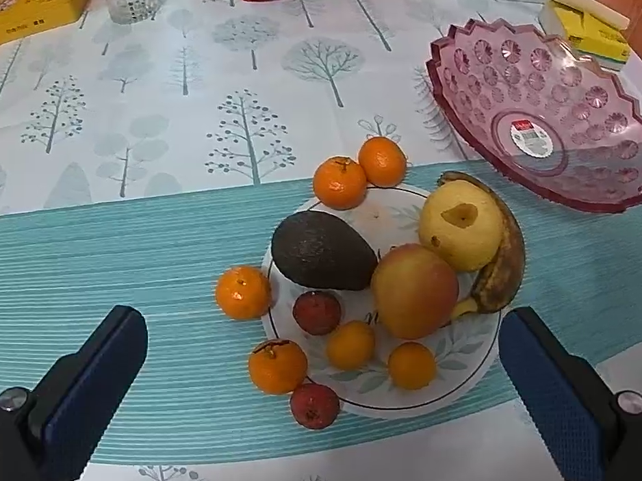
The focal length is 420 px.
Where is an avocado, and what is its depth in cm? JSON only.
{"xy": [318, 251], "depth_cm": 29.2}
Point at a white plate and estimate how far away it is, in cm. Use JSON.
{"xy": [387, 217], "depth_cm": 36.4}
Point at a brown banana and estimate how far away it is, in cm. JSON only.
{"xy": [497, 284], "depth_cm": 30.3}
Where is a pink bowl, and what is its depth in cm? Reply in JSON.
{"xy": [554, 121], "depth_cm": 44.4}
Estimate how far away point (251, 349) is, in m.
0.293
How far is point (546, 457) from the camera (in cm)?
24.3
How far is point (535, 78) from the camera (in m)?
0.457
